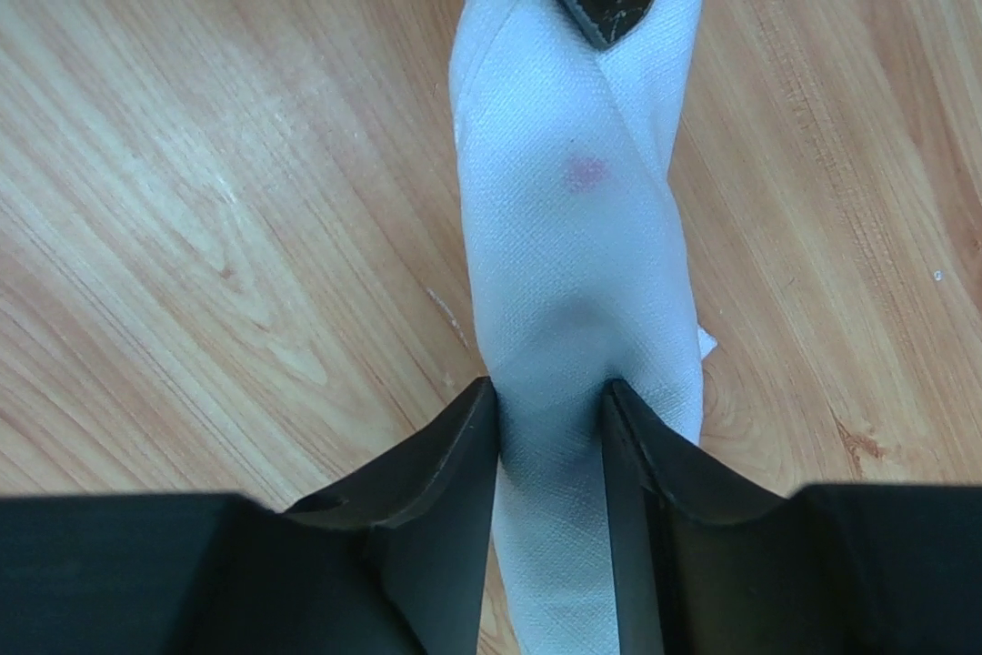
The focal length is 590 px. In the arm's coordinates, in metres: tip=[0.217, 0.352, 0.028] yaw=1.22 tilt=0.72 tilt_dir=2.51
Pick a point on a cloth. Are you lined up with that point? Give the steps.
Cloth: at (567, 107)
Spot straight below the gripper: (547, 393)
Gap right in the image ≈ 0.000 m
Gap up in the image ≈ 0.066 m
Image right, in the arm's axes = (cos(yaw), sin(yaw)) = (cos(1.22), sin(1.22)) = (0.344, 0.939)
Image up, in the arm's axes = (-sin(yaw), cos(yaw)) = (-0.939, 0.344)
Move = gap right · image right + gap up · image up = 0.000 · (0.344, 0.939) + 0.066 · (-0.939, 0.344) = (-0.062, 0.023) m
New position = tip + move = (0.217, 0.352) + (-0.062, 0.023) = (0.155, 0.375) m
Length of the move = √((-0.062)² + 0.023²) = 0.066 m
Lined up (within 0.02 m)? 0.066 ≥ 0.02, so no
